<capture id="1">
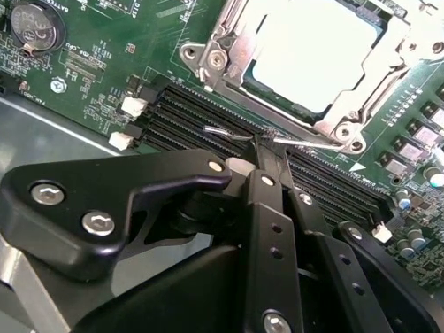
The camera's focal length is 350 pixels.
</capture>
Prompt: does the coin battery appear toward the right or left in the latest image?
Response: left

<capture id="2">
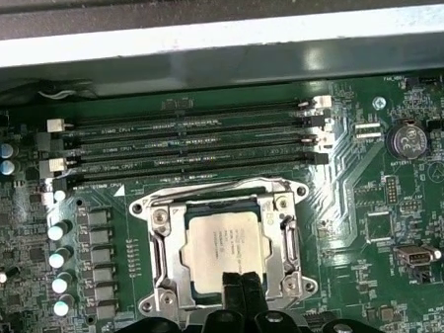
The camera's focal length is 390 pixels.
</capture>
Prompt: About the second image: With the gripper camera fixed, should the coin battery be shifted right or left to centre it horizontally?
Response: left

